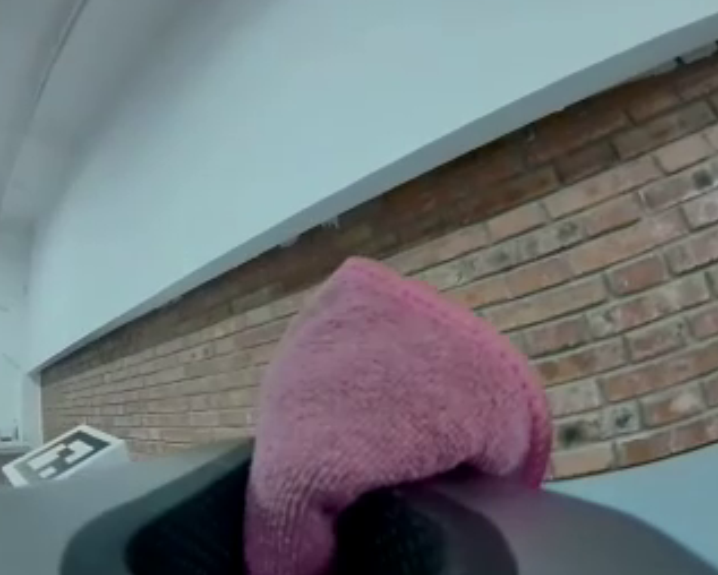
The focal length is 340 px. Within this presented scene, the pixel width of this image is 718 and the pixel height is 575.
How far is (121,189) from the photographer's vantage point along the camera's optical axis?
1395 millimetres

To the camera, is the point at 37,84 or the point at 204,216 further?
the point at 37,84

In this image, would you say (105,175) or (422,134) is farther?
(105,175)

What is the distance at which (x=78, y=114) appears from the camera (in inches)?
72.74

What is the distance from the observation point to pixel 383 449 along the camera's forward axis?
79mm

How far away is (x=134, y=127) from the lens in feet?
4.706

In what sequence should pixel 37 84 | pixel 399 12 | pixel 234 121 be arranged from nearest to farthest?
pixel 399 12, pixel 234 121, pixel 37 84

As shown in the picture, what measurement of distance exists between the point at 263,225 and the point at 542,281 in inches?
25.27

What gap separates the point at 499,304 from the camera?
664mm

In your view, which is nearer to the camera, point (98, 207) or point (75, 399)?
point (98, 207)

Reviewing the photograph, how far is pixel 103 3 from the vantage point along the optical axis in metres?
1.217

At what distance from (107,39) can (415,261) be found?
228.9 centimetres

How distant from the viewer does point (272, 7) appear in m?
0.956

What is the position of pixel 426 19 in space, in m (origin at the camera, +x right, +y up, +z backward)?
(0.175, 0.600, -0.654)

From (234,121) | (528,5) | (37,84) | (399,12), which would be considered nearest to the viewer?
(528,5)

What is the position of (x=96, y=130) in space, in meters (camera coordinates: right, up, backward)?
(-1.877, 1.156, -1.880)

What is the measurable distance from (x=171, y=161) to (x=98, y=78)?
57.16 inches

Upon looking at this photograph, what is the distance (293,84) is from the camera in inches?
33.33

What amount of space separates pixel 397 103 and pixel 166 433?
4.597 ft

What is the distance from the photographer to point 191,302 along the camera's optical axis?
1.184 m

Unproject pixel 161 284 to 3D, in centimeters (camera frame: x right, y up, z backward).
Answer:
(-68.9, 0.8, -107.2)

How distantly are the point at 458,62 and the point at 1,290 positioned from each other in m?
4.324

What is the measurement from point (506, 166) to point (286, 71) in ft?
2.173
